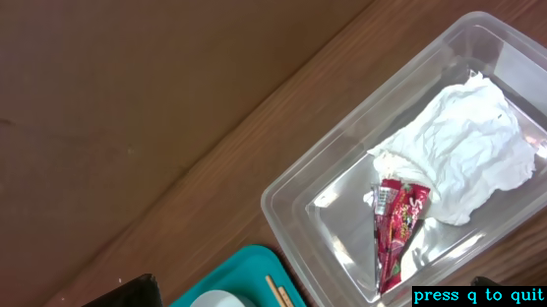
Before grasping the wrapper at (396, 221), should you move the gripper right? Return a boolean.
true
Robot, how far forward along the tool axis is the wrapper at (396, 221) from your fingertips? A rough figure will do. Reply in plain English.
The forward distance from the fingertips along the approach axis to the wrapper at (396, 221) is 9 inches.
